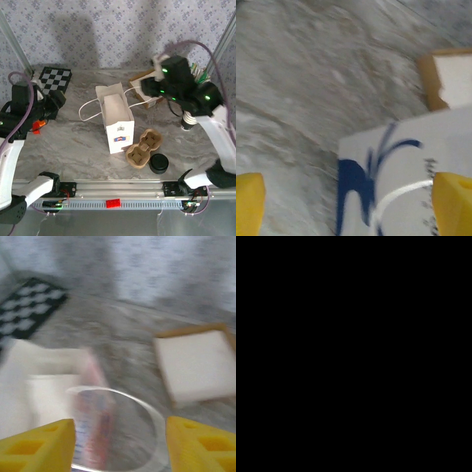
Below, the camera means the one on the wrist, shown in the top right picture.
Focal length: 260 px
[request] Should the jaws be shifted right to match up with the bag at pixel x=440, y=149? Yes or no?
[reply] yes
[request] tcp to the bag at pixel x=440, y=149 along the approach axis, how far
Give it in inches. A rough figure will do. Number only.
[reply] 6
